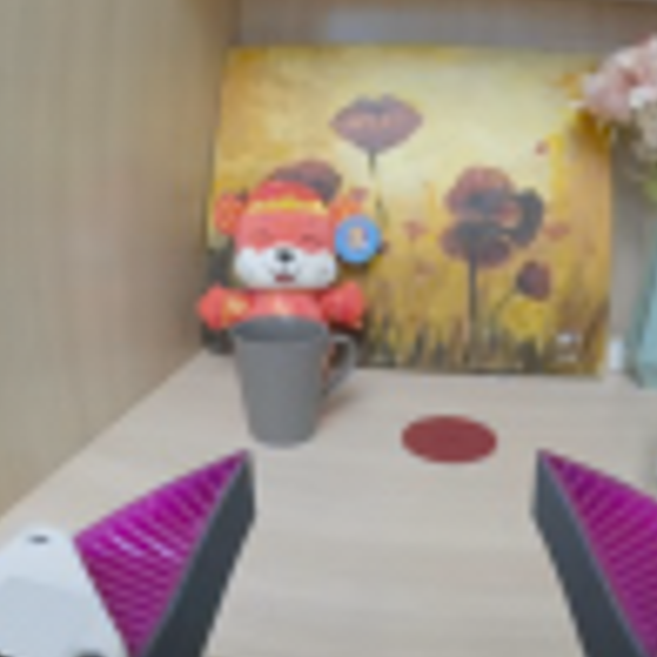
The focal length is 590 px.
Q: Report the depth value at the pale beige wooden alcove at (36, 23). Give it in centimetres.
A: I'd estimate 35.8 centimetres.
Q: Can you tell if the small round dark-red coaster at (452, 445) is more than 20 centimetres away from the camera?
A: Yes.
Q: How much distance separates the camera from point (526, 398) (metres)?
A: 0.628 metres or so.
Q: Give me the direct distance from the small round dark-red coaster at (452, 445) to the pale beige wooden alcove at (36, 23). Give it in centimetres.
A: Roughly 50.3 centimetres.
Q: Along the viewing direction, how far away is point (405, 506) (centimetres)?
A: The depth is 44.2 centimetres.
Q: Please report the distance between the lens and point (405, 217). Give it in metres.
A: It's roughly 0.682 metres from the lens.
